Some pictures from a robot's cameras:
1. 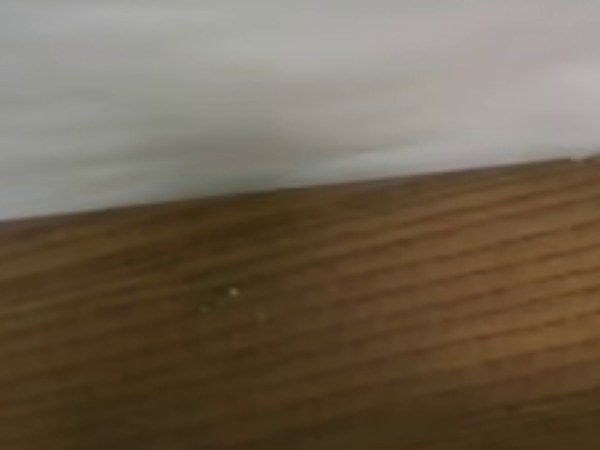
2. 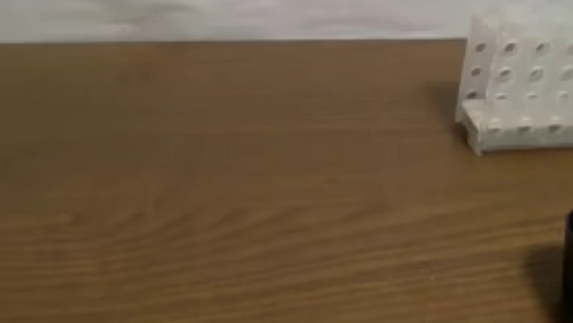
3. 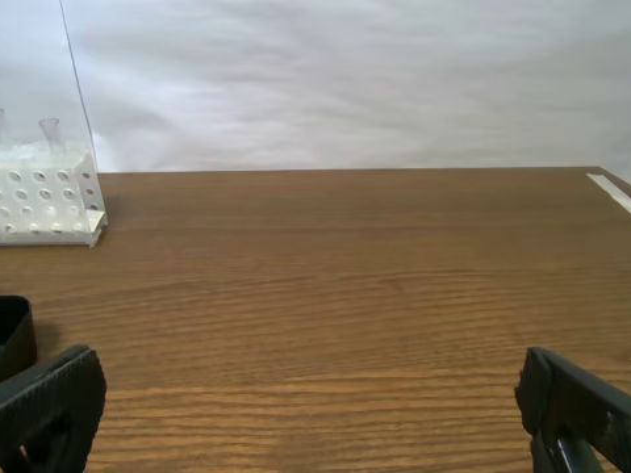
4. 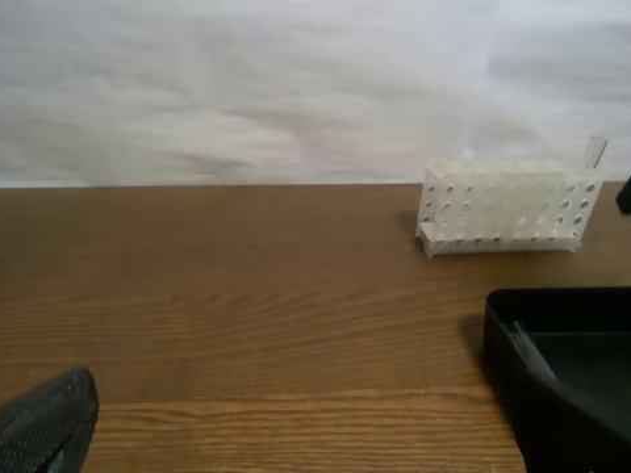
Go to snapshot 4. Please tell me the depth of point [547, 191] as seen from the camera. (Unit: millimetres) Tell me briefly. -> Around 454 mm.
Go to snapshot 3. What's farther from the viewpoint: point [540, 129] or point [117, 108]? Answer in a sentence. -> That would be point [540, 129].
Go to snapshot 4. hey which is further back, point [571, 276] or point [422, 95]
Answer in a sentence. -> Point [422, 95] is the more distant one.
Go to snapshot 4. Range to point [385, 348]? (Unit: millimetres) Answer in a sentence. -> That's 347 mm.
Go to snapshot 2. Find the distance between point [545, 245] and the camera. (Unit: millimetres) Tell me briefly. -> 389 mm.
